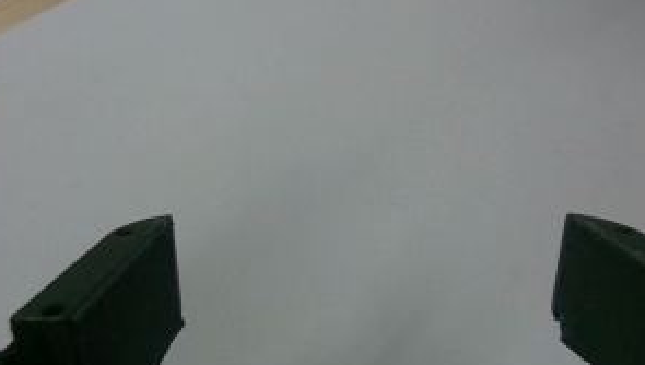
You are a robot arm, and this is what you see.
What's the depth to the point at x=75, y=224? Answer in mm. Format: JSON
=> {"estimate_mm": 214}
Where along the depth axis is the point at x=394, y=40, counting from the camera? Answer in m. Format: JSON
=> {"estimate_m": 0.296}
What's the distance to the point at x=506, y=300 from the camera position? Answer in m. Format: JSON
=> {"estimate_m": 0.180}
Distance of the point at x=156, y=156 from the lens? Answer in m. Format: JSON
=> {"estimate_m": 0.239}
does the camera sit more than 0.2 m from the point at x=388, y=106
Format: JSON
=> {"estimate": true}
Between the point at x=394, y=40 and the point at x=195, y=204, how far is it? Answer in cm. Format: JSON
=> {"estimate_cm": 16.1}
